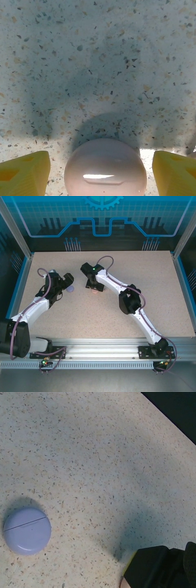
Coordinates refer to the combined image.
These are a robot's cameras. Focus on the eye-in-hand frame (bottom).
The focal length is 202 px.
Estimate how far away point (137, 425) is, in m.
0.40
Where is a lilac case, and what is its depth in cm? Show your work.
Position in the image: (27, 530)
Endpoints: (8, 545), (46, 516)
Apparent size = sqrt((46 - 8)**2 + (545 - 516)**2) = 48 px
True size ~ 4.7 cm
Distance = focal length * true size / apparent size = 202 * 4.7 / 48 = 19.8 cm
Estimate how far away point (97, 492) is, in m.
0.29
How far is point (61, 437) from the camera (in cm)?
28.6
